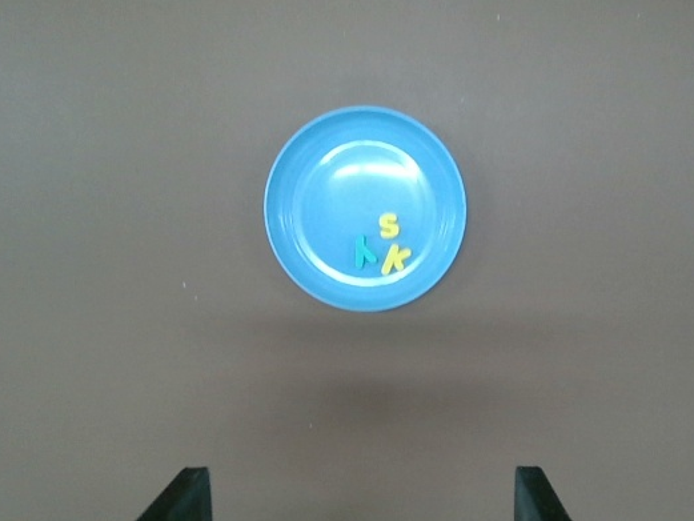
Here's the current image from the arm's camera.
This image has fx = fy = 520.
[request] which way to nudge the arm for the blue plate seen at x=364, y=189, left or right
[reply] Left
[request] Find the gripper-frame vertical offset from the pointing axis to the blue plate seen at x=364, y=189.
[reply] Up by 12.4cm
[request] How far does the hand need to go straight ahead to be even with the blue plate seen at x=364, y=189?
[reply] 36.6cm
